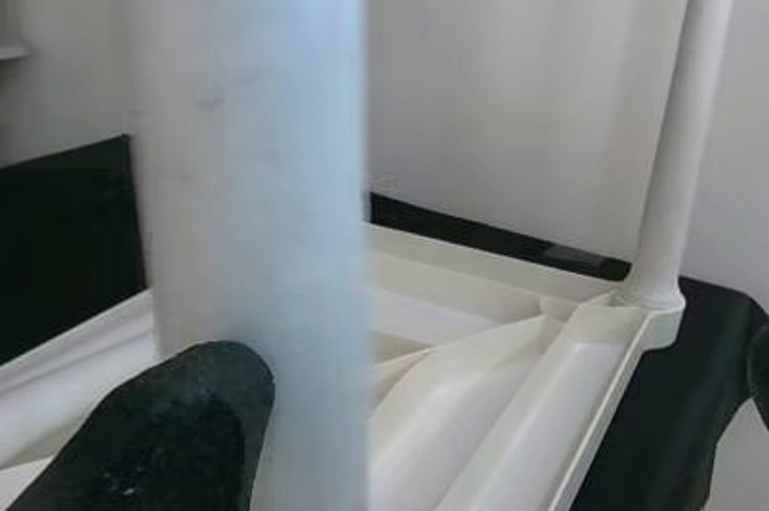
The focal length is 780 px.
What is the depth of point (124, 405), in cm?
7.5
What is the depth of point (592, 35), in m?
0.740
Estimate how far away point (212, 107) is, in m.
0.090
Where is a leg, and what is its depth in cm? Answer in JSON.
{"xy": [239, 189], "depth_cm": 9.4}
